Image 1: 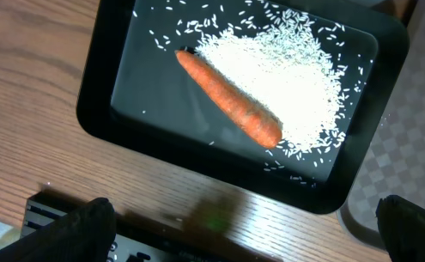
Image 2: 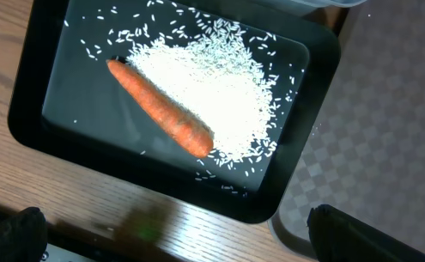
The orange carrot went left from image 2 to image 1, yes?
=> No
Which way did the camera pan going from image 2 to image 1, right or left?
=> Left
